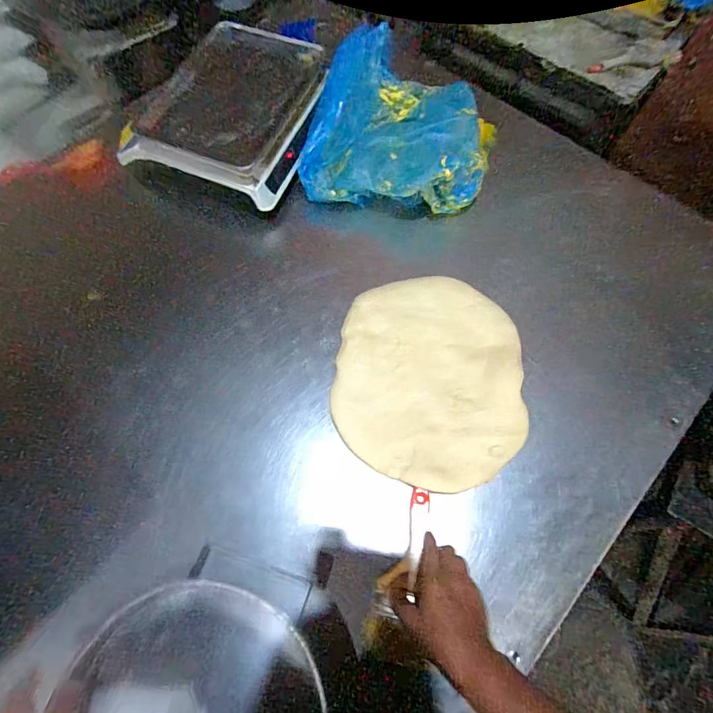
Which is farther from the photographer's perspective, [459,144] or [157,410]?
[459,144]

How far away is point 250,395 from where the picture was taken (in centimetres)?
64.2

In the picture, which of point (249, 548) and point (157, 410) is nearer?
point (249, 548)

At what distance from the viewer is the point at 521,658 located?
49.7cm

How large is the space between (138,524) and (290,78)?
0.796 meters

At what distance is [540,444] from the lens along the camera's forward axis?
595 mm

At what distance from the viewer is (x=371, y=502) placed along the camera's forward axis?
563mm

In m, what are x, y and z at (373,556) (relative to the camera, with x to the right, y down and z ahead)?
(0.023, 0.266, 0.537)

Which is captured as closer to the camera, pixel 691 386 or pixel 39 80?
pixel 691 386

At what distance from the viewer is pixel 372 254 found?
713 millimetres

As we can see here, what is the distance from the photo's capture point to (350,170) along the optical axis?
716 millimetres

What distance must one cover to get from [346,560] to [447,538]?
0.140m

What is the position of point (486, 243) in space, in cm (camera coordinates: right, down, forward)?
(23.7, -20.6, 73.3)

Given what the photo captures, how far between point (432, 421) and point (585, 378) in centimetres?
25.2

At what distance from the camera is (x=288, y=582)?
53.4cm

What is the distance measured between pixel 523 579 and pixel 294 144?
78.0cm

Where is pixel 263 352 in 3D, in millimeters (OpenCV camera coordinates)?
(-155, -6, 670)

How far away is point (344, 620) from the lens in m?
0.503

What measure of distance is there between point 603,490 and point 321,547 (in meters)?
0.406

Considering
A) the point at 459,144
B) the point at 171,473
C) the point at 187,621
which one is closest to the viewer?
the point at 187,621

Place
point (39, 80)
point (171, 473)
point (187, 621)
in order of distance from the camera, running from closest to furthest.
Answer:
point (187, 621)
point (171, 473)
point (39, 80)

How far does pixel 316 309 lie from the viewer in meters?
0.696

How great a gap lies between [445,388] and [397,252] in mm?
275
